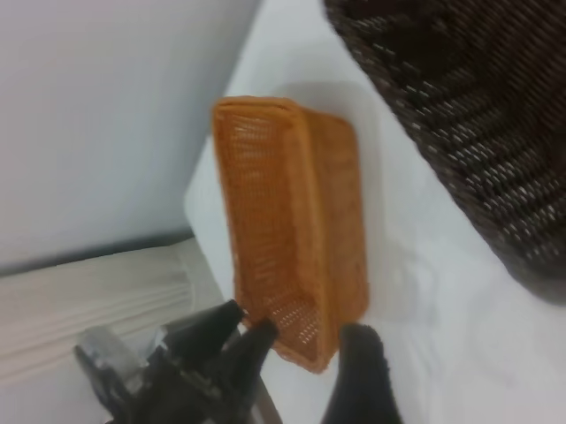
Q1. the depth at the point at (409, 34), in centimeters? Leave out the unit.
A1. 38.5

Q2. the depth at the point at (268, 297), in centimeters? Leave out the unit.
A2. 70.6

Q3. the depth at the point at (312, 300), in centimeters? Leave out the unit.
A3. 69.3

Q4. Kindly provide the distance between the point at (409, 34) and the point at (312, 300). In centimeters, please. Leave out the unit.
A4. 39.3

